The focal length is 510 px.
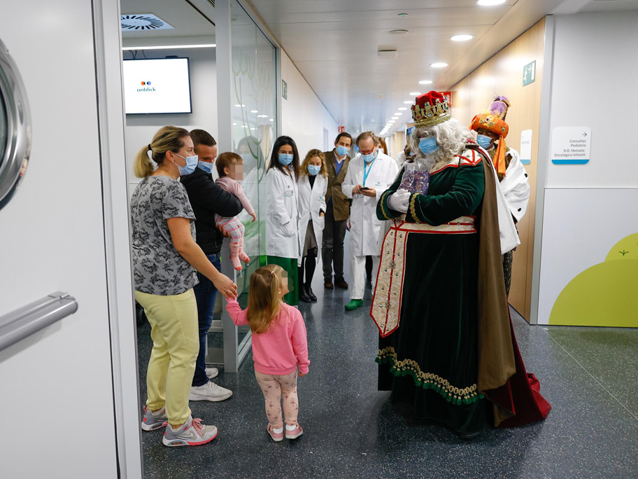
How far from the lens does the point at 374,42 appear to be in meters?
5.08

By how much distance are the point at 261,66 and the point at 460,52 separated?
2.64 m

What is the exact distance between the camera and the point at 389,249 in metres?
2.62

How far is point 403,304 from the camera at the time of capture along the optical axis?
2553 millimetres

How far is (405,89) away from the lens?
8.64m

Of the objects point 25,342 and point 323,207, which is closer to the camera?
point 25,342

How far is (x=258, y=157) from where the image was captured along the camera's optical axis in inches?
151

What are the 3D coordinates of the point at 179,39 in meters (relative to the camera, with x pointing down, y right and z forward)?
(-1.89, -1.32, 4.76)

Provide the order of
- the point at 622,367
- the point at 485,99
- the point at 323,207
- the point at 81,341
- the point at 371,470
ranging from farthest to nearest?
the point at 485,99, the point at 323,207, the point at 622,367, the point at 371,470, the point at 81,341

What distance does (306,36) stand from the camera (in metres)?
4.64

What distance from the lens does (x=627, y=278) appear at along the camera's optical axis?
4.11m

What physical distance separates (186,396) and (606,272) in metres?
3.49

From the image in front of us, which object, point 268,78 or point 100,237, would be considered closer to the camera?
point 100,237

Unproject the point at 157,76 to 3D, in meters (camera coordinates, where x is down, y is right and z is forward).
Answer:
(-1.59, -1.58, 4.90)

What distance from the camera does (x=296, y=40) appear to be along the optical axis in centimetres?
474

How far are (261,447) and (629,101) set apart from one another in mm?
3769

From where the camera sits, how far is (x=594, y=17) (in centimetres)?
392

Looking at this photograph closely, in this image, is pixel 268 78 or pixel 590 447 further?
pixel 268 78

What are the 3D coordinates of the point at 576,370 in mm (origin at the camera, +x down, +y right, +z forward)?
(833, 1632, 3244)

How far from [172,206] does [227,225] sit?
2.42 ft

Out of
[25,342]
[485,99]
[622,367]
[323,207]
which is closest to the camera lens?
[25,342]

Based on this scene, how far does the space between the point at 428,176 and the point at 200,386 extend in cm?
168

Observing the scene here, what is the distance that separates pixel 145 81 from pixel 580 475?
4.70 metres
